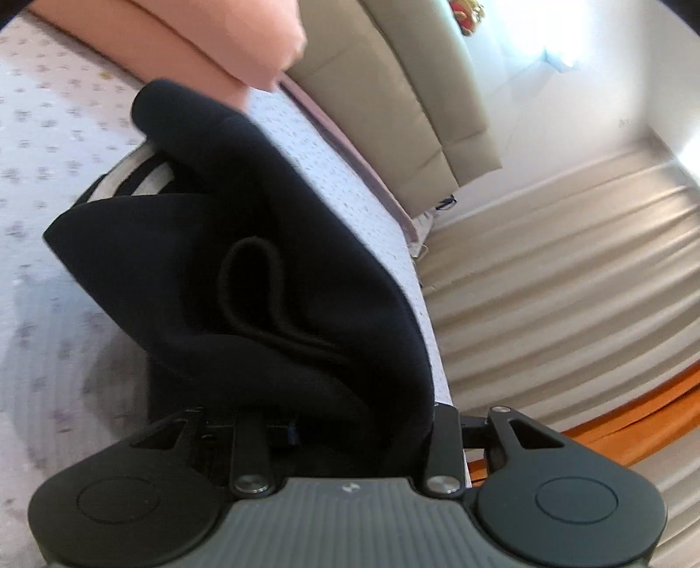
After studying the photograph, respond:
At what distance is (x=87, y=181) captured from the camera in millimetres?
217

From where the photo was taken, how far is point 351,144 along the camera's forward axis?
3.464 feet

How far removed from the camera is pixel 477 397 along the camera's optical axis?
168.5 centimetres

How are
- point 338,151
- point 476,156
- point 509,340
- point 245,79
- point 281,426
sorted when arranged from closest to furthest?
point 281,426 < point 245,79 < point 338,151 < point 476,156 < point 509,340

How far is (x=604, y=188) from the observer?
1.505 metres

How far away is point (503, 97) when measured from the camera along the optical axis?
1209mm

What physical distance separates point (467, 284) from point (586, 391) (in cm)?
95.8

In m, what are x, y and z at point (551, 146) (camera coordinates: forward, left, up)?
(1.496, -1.191, 0.984)

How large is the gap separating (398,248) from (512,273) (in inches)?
34.68

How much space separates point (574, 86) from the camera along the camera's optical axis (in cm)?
109.9

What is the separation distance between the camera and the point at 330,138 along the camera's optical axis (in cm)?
96.5

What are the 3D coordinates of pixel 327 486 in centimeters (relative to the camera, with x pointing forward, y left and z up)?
(6.0, 0.5, -3.6)

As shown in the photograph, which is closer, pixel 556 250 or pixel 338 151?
pixel 338 151

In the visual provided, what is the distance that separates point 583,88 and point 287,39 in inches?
68.84

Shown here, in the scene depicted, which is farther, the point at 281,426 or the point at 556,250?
the point at 556,250

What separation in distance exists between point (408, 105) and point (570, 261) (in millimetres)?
1280

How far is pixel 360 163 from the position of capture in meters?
1.093

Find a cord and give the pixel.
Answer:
(275,274)
